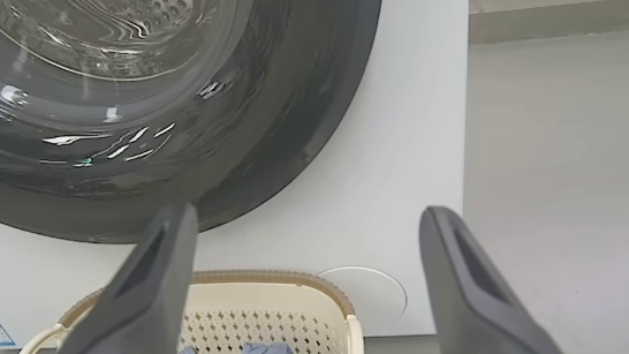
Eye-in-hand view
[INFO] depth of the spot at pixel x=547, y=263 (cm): 69.0
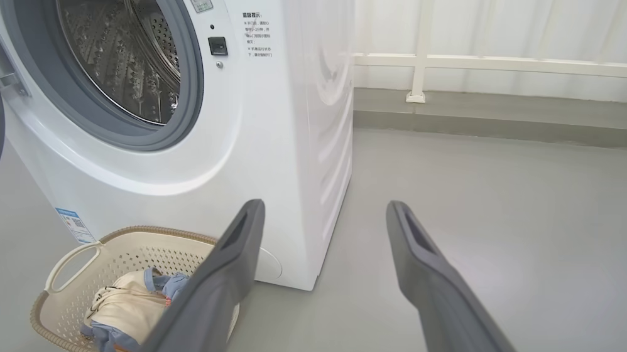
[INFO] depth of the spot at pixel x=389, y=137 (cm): 106.6
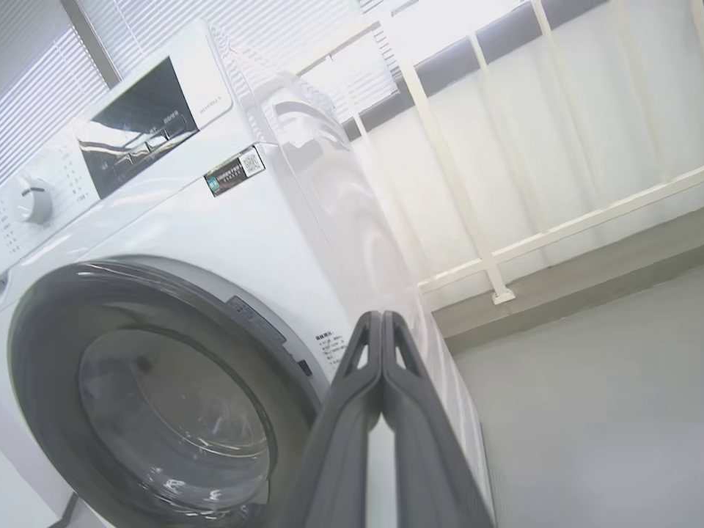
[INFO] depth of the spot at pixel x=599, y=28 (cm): 90.8
